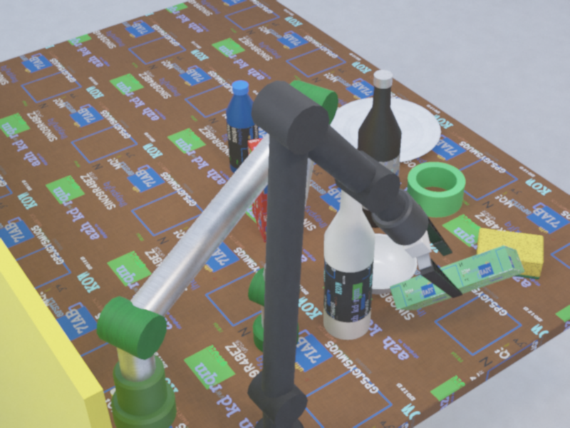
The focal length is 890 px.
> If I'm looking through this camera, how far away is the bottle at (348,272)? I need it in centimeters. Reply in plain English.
The depth is 133cm.
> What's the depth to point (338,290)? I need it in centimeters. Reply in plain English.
Around 136cm.
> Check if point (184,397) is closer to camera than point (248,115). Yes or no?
yes
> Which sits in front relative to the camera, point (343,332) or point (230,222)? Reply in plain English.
Closer: point (230,222)
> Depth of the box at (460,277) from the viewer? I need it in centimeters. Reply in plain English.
130cm or so.
